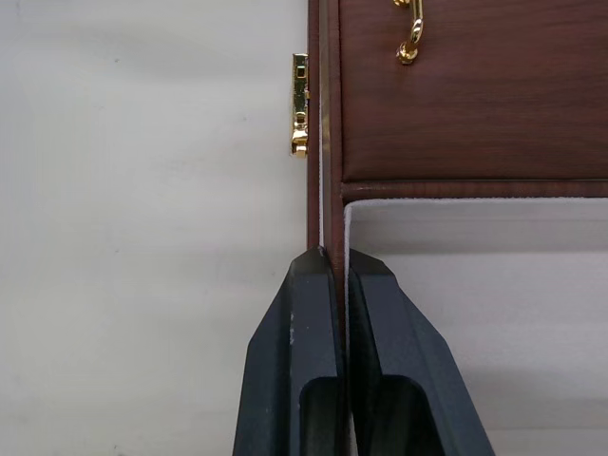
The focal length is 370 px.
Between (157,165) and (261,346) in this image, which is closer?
(261,346)

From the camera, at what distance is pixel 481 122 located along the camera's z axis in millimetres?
85

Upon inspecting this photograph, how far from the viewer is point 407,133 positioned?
0.275ft

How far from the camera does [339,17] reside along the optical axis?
0.298 feet

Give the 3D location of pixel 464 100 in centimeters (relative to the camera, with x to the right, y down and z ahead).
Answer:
(3.8, -3.0, 8.7)

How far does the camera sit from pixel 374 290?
7.1 cm

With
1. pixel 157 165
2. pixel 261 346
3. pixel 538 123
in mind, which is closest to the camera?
pixel 261 346

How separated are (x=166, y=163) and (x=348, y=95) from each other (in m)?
0.114

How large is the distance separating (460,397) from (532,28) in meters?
0.089

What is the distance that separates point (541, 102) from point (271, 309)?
0.260 feet

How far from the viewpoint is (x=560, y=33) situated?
0.091 metres

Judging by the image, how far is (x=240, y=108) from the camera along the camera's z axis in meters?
0.177

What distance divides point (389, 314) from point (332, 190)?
0.094ft

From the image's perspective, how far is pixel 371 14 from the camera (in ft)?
0.297

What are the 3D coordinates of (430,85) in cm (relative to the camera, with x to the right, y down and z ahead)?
(3.0, -3.3, 8.7)

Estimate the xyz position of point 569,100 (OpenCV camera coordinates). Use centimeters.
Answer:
(6.4, -3.0, 8.7)

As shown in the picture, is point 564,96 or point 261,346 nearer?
point 261,346

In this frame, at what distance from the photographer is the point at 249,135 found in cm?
17.5

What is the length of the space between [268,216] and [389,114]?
0.093 meters

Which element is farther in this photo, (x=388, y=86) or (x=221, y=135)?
(x=221, y=135)

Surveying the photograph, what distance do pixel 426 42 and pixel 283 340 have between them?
77 mm

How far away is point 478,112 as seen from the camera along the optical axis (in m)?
0.086

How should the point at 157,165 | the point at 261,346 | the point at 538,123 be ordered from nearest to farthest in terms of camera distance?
the point at 261,346 → the point at 538,123 → the point at 157,165
